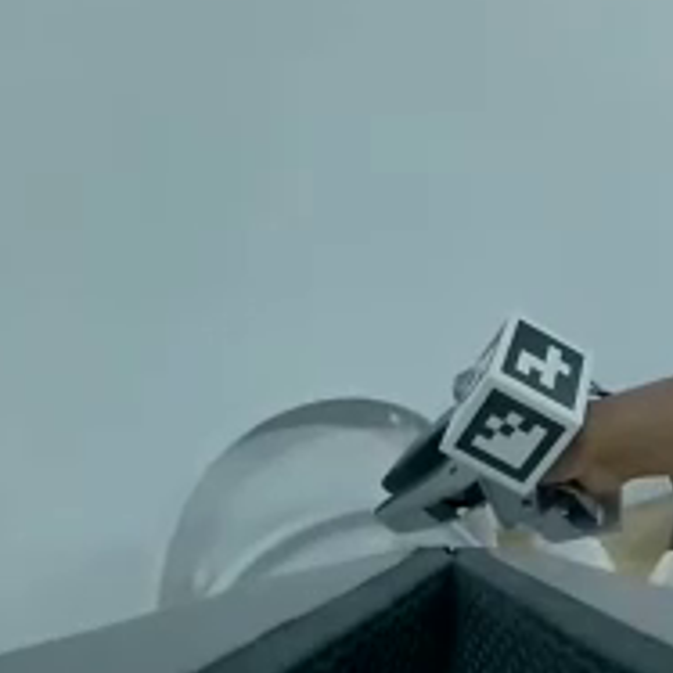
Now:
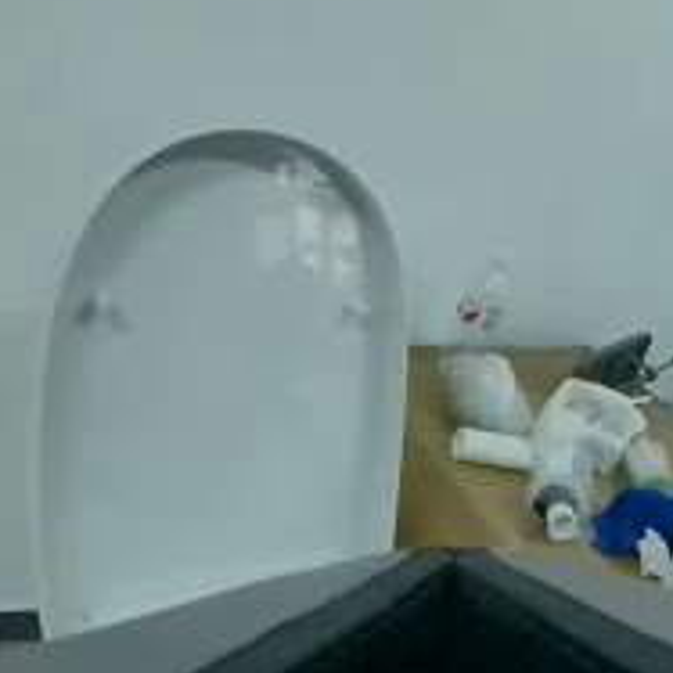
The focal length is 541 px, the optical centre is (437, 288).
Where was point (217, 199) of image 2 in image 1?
[317, 455]
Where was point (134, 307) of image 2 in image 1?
[235, 567]
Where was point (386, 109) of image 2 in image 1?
[451, 307]
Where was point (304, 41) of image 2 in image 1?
[363, 258]
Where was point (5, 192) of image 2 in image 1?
[96, 433]
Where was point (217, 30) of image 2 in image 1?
[280, 261]
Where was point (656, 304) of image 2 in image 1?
out of view
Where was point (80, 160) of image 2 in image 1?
[164, 397]
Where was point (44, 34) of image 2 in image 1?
[117, 285]
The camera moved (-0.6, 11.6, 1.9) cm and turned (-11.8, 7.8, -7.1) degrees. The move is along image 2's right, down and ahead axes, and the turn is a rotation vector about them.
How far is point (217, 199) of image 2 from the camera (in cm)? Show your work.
In image 1: (317, 455)
Lens distortion: too large to triangulate
Estimated depth: about 46.2 cm
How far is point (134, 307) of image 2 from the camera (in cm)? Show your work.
In image 1: (235, 567)
Lens distortion: too large to triangulate
Estimated depth: about 43.6 cm
